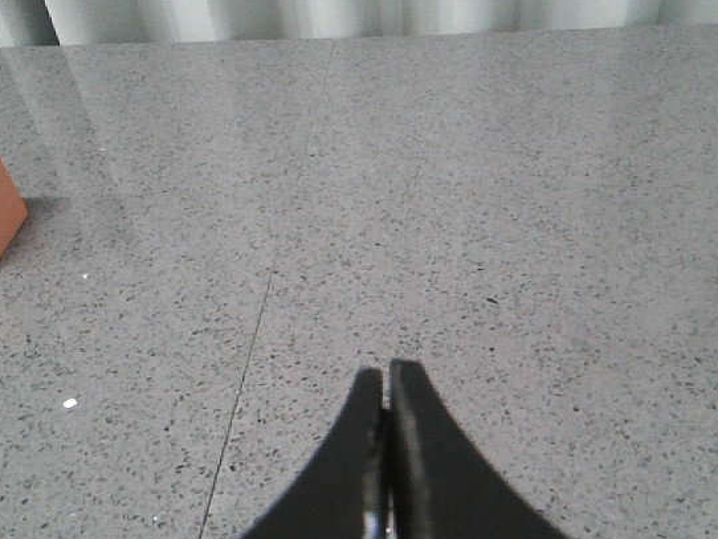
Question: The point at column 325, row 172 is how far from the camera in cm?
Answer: 45.0 cm

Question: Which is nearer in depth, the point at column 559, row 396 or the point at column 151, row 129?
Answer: the point at column 559, row 396

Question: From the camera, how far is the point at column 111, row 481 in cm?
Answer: 28.5 cm

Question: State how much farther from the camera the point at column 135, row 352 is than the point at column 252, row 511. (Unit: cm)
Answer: 6.8 cm

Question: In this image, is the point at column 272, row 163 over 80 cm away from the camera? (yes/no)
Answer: no

